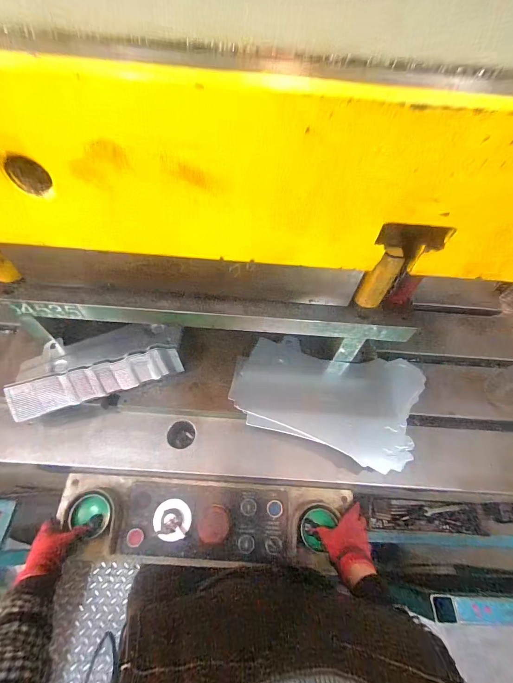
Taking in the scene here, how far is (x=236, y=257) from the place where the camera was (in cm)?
20.8

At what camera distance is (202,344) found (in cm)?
67.1

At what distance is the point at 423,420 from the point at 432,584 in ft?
2.967

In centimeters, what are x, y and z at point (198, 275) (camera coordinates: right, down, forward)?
(-8.9, -10.2, 49.5)

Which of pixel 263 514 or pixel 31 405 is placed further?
pixel 263 514

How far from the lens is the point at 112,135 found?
0.146m

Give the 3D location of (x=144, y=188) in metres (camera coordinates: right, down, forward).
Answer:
(-0.058, -0.080, 0.168)

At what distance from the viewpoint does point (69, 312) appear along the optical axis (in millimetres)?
538

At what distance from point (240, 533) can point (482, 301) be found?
0.744 m

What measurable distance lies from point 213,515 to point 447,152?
63.3 cm

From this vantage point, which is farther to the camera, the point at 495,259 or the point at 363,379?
the point at 363,379

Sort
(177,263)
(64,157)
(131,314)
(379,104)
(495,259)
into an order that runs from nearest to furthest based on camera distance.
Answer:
(379,104) < (64,157) < (495,259) < (177,263) < (131,314)

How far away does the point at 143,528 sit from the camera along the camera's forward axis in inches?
23.41

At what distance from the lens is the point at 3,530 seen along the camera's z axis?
2.940ft

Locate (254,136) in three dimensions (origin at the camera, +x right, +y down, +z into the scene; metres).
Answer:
(-0.001, -0.091, 0.143)

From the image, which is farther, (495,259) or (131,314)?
(131,314)

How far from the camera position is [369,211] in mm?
171

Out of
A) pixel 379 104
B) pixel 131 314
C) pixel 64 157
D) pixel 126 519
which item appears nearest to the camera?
pixel 379 104

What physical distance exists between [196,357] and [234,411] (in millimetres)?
136

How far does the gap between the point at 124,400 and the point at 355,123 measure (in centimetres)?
59.7

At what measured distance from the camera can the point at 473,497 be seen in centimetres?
59.8

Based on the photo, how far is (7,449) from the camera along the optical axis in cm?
58.0

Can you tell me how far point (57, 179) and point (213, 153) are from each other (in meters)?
0.085
